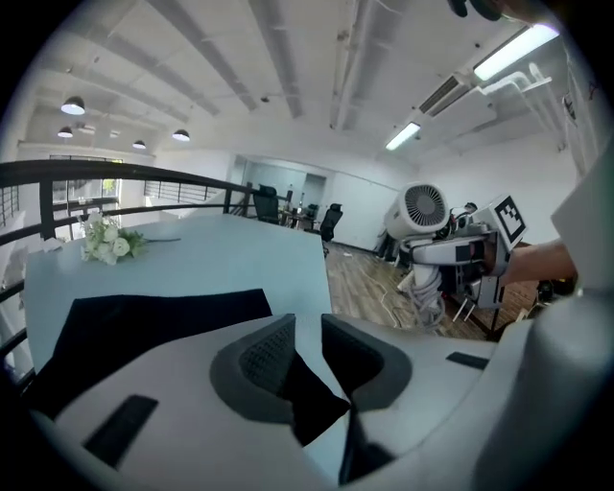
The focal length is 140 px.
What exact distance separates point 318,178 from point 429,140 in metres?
3.825

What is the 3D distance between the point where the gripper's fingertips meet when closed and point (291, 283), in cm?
26.9

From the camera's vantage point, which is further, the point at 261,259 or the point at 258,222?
the point at 258,222

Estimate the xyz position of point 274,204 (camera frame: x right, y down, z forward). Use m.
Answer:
(-0.530, -0.591, 2.179)

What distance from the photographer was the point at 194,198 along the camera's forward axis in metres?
4.431

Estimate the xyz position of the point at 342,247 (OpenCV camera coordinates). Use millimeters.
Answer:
(1018, 156, 4269)

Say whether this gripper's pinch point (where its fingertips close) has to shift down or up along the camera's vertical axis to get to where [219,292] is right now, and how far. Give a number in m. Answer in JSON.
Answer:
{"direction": "down", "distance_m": 0.047}

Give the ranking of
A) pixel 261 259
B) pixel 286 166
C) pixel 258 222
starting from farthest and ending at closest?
pixel 286 166 > pixel 258 222 > pixel 261 259

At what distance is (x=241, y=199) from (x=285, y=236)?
12.532 ft

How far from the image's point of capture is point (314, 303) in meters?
0.306

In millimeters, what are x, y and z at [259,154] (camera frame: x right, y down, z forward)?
(-1549, -2759, 4010)

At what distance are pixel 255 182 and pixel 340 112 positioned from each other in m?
4.086

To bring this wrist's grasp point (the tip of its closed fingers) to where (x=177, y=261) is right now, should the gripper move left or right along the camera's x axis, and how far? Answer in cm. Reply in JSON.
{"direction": "left", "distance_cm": 34.9}

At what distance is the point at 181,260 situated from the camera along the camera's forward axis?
31.0cm

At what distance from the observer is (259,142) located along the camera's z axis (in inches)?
154.37

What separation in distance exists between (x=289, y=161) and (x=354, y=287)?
393.6cm

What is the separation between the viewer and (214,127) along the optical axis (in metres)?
3.788

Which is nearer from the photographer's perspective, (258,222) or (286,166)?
(258,222)

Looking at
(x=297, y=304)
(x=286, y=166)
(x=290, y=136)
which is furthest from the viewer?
(x=286, y=166)

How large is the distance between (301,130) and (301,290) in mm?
4923

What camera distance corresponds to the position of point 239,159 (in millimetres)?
4814

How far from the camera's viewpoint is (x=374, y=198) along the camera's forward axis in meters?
4.117

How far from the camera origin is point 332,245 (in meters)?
4.275

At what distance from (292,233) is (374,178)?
409.7cm

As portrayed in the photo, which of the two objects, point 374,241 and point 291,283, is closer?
point 291,283

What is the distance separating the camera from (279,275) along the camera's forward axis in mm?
390

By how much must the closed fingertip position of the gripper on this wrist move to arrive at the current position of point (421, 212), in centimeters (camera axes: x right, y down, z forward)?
(14.0, -9.3, 5.1)
